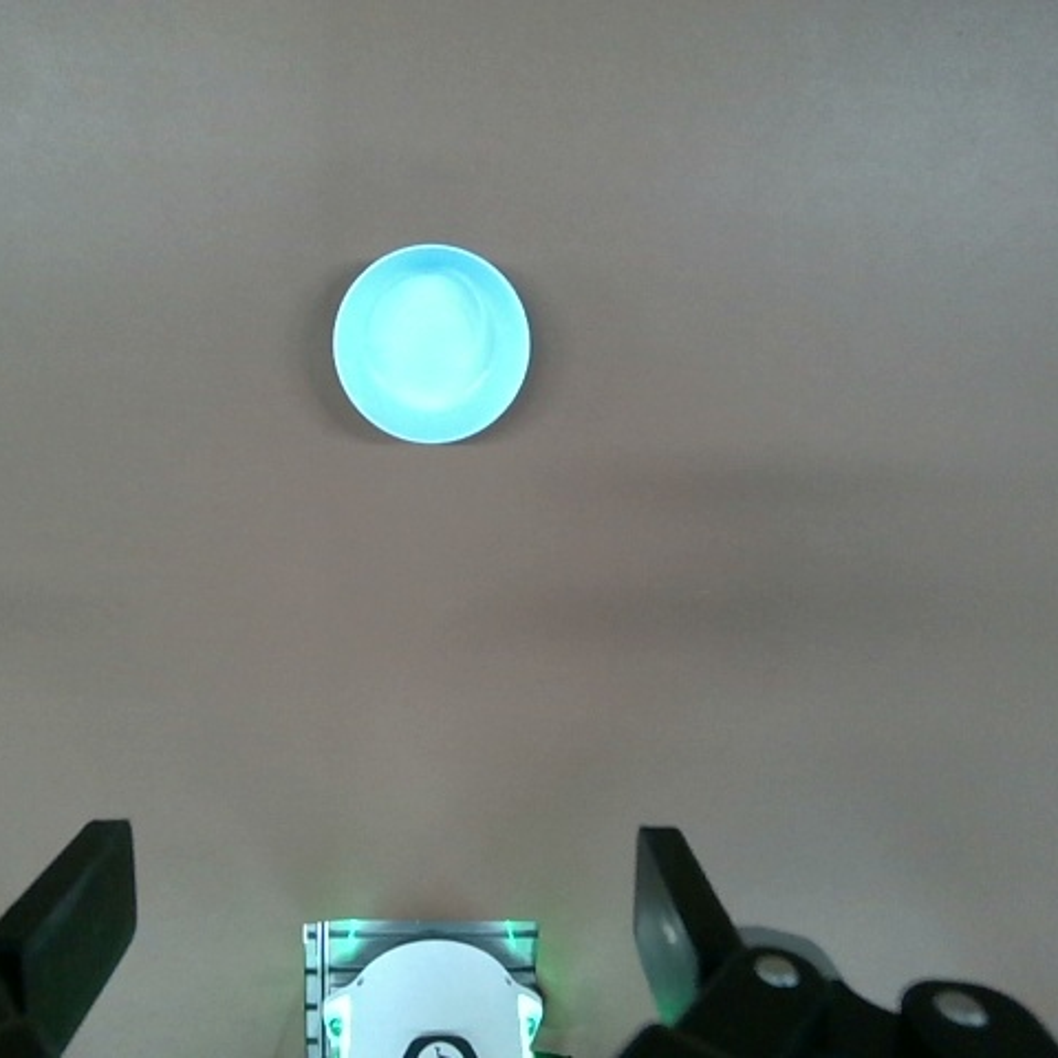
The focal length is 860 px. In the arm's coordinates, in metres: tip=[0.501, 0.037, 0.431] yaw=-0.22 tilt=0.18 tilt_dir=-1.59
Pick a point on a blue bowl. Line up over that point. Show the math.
Blue bowl: at (433, 325)
Spot straight below the gripper: (404, 443)
Offset right in the image ~ 0.021 m
Offset up in the image ~ 0.073 m
Image right, in the arm's axes = (cos(yaw), sin(yaw)) = (cos(-0.22), sin(-0.22)) = (0.976, -0.218)
Image up, in the arm's axes = (-sin(yaw), cos(yaw)) = (0.218, 0.976)
Move = offset right * image right + offset up * image up = 0.021 * (0.976, -0.218) + 0.073 * (0.218, 0.976) = (0.036, 0.067) m
Target = tip + move = (0.501, 0.037) + (0.036, 0.067) = (0.537, 0.104) m
Length of the move = sqrt(0.036**2 + 0.067**2) = 0.076 m
Already lined up (within 0.02 m)? 0.076 >= 0.02, so no
